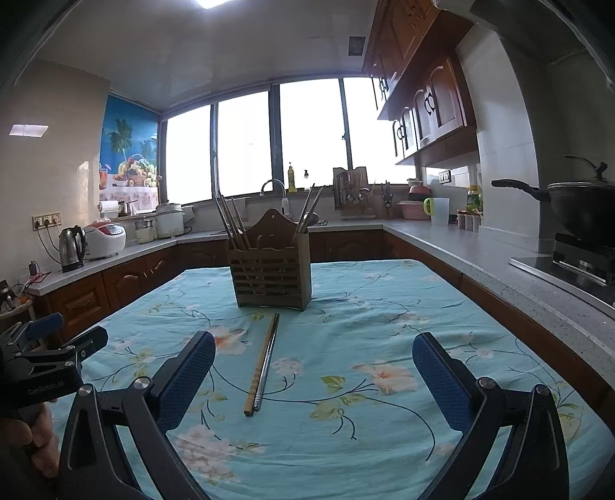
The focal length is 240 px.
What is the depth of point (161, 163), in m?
2.043
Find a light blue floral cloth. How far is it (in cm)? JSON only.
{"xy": [349, 420], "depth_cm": 17.7}
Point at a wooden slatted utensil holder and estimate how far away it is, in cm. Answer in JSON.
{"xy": [272, 273], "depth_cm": 42.2}
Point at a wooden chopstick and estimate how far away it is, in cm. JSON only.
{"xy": [248, 410], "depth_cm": 19.0}
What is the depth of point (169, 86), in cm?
146.6
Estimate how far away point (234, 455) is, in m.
0.139
